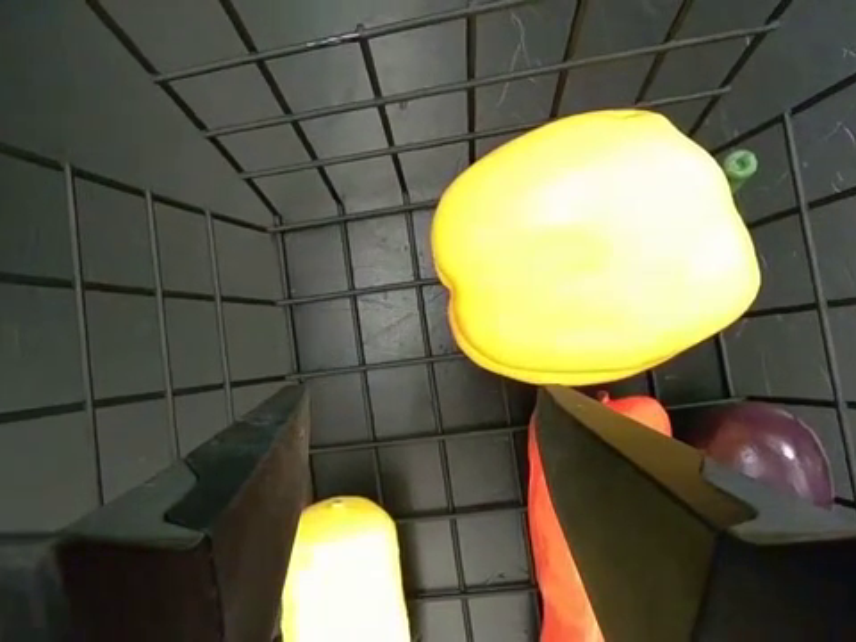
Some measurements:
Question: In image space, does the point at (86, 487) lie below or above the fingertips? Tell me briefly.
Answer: In the shot, the point at (86, 487) is below the fingertips.

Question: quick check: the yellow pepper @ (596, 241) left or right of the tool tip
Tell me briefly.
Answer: Going by the photo, right.

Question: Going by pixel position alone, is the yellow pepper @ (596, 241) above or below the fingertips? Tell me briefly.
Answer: In the picture, the yellow pepper @ (596, 241) is above the fingertips.

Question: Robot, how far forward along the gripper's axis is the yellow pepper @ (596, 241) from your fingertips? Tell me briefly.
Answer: Roughly 0.040 meters.

